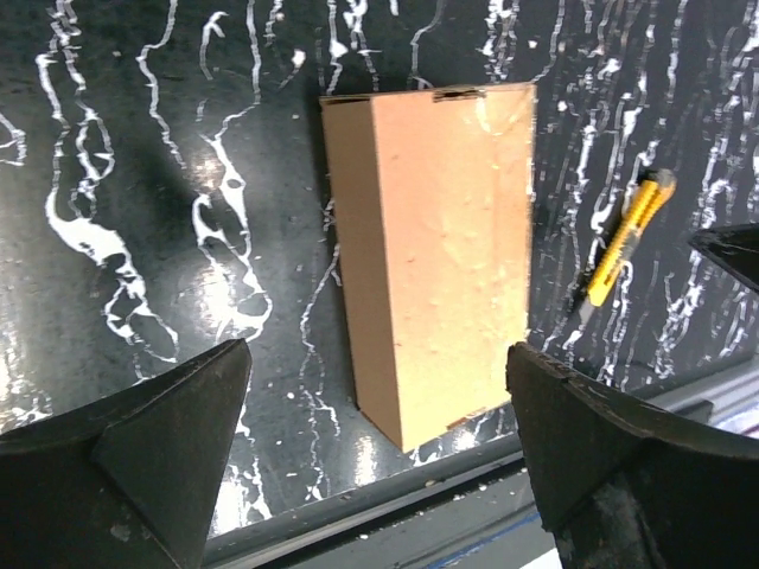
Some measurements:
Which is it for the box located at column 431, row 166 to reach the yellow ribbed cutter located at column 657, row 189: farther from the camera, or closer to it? farther
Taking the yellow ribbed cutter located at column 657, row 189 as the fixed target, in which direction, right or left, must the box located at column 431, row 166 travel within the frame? right
